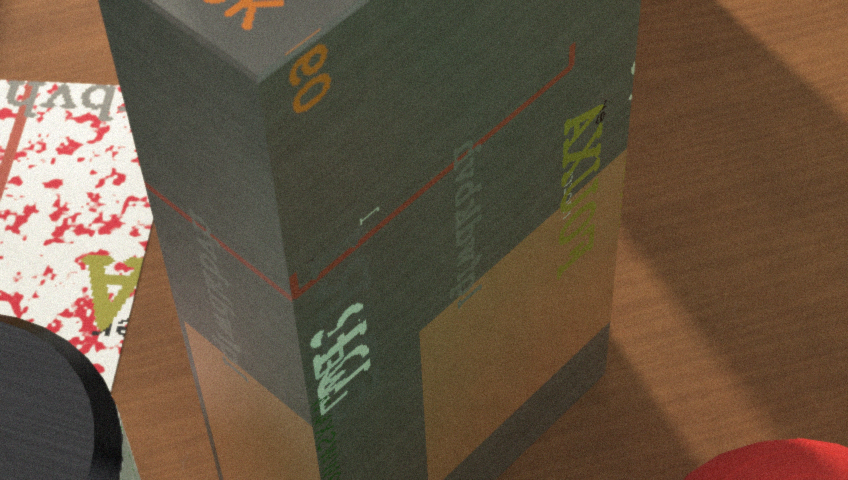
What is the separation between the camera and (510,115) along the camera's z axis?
31.7cm

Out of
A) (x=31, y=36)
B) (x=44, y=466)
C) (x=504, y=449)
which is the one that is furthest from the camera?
(x=31, y=36)

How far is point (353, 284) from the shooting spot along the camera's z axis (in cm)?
30.7

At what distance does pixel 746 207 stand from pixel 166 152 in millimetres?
223

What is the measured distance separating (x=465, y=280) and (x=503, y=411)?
65 mm

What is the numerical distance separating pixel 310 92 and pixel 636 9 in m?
0.096

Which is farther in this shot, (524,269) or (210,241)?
(524,269)

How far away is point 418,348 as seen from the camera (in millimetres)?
343

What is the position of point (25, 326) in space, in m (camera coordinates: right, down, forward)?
(-0.072, 0.016, 0.304)

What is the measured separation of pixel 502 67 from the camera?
30.5 centimetres

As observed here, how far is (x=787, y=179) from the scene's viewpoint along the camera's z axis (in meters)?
0.477

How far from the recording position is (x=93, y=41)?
0.520 meters

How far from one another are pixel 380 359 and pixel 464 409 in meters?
0.052

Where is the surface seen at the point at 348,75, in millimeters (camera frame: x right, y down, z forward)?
(-12, -26, 268)

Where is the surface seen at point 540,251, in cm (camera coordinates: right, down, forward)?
(2.5, 0.2, 36.3)

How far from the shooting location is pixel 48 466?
28.4 centimetres

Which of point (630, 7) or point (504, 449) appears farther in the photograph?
point (504, 449)

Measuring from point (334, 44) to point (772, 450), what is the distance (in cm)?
14.9

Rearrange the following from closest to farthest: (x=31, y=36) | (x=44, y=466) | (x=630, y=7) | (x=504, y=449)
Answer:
(x=44, y=466) < (x=630, y=7) < (x=504, y=449) < (x=31, y=36)

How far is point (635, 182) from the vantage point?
47.8 cm

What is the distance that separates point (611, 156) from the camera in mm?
364

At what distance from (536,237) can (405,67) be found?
0.285ft
